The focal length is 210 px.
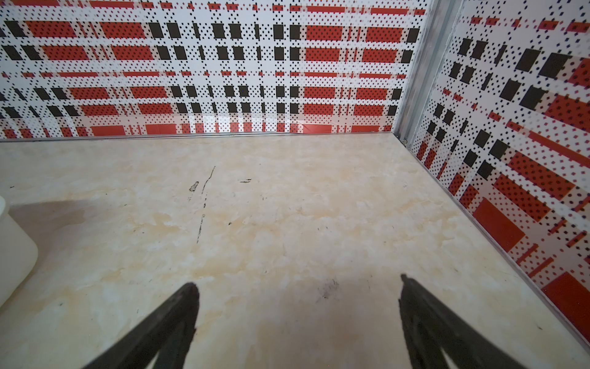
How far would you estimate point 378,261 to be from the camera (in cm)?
22.7

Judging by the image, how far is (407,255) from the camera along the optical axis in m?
0.23

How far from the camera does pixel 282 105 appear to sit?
455 millimetres

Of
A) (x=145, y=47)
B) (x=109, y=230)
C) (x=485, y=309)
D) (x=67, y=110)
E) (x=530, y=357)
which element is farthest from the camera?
(x=67, y=110)

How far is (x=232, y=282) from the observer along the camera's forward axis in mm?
208

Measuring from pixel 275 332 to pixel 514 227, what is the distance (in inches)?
13.06

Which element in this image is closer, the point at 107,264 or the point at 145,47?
the point at 107,264

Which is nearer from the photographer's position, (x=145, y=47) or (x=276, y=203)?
(x=276, y=203)

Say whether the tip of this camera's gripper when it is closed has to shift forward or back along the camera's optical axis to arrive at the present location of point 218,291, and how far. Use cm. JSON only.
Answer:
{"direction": "forward", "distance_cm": 10.7}

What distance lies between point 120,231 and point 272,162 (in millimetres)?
235

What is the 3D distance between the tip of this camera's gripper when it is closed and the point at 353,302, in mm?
129

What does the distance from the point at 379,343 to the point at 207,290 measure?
0.16 m

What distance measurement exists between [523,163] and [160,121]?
0.63 meters

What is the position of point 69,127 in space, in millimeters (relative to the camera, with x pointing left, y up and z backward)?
(496, 108, -454)

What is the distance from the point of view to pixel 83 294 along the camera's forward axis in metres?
0.20

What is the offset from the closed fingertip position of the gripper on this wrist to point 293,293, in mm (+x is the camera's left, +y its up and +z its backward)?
(1, -53, -106)

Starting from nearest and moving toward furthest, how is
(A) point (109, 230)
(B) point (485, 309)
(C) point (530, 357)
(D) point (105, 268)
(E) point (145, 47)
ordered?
(C) point (530, 357), (B) point (485, 309), (D) point (105, 268), (A) point (109, 230), (E) point (145, 47)

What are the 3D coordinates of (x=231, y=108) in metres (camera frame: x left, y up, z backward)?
(0.139, 0.146, -0.453)

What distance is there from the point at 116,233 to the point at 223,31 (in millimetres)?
352

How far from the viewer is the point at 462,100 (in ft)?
1.14

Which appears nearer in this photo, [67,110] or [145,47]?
[145,47]

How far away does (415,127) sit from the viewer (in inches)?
18.11

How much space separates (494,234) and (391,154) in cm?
18.7

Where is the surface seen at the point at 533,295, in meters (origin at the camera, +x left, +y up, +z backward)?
(-0.231, -0.105, -0.200)

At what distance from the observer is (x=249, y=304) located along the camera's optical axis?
7.59 inches

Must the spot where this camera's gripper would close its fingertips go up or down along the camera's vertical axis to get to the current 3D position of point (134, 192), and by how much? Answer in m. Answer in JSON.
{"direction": "up", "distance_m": 0.033}

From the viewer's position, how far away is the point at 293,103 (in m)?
0.45
